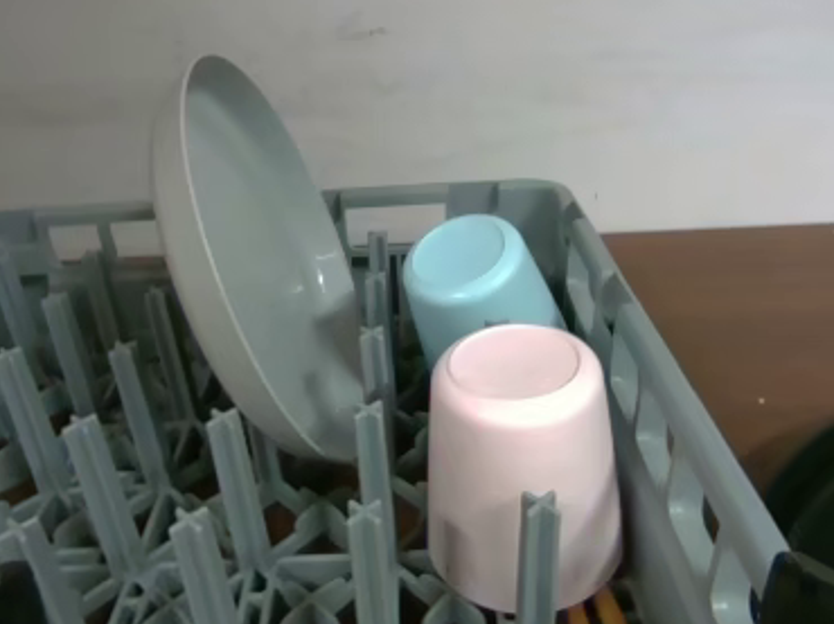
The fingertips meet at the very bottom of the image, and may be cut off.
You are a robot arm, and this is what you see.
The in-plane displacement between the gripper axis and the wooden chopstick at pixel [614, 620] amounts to 75 millimetres right and 134 millimetres down.
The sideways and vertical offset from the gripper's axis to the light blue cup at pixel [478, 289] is 31 millimetres right and 47 millimetres down.
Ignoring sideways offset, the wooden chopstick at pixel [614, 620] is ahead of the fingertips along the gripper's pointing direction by 120 millimetres.
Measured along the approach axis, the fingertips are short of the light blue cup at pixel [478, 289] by 222 millimetres.
